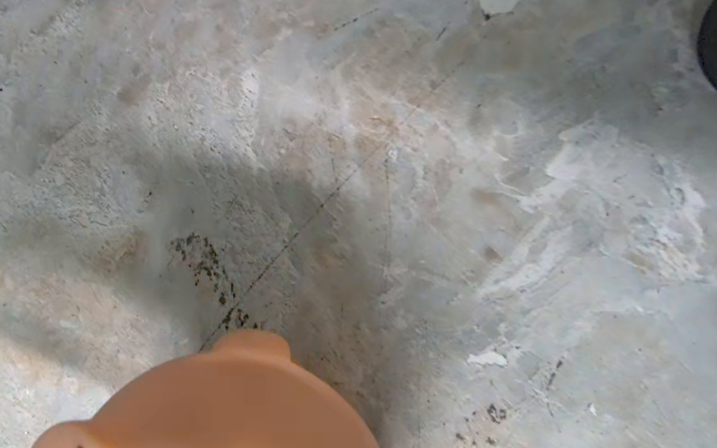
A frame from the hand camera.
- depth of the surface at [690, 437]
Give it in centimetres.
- I'd estimate 21 centimetres.
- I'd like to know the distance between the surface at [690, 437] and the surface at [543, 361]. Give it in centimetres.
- That's roughly 4 centimetres.
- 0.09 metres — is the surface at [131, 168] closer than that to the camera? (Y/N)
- N
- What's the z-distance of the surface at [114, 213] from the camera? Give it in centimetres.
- 22 centimetres from the camera.
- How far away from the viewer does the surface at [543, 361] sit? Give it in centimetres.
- 21 centimetres, roughly.
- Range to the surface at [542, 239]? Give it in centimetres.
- It's roughly 20 centimetres from the lens.
